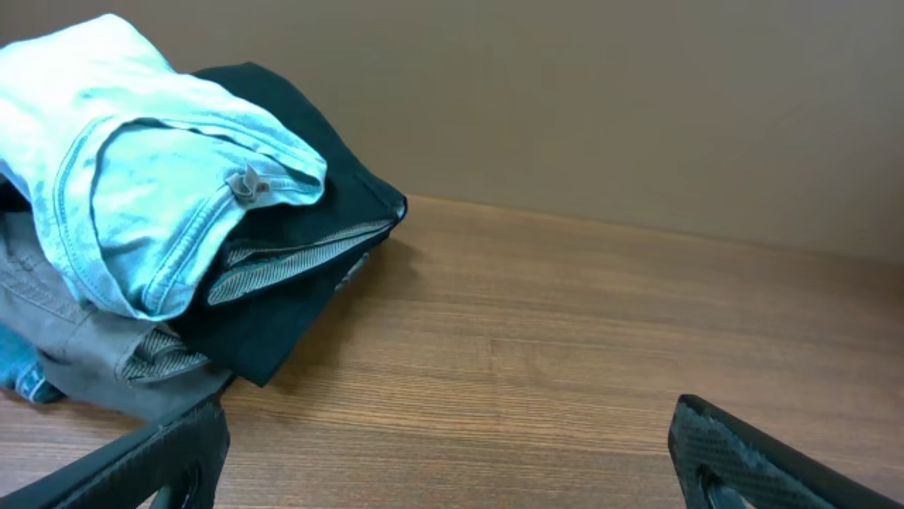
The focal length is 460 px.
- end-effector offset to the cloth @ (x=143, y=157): Left: 14.1 cm, up: 2.1 cm, forward: 13.5 cm
